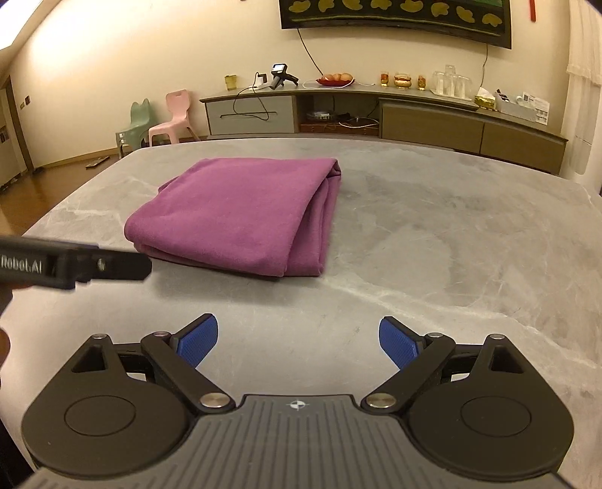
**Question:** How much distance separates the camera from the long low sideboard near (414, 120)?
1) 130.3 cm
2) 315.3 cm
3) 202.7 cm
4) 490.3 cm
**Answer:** 1

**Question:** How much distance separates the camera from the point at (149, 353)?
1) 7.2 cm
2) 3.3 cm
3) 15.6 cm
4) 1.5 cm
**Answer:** 1

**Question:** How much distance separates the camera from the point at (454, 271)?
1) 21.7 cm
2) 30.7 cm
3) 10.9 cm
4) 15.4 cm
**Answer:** 1

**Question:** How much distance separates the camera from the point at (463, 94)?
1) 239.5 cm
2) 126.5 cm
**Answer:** 2

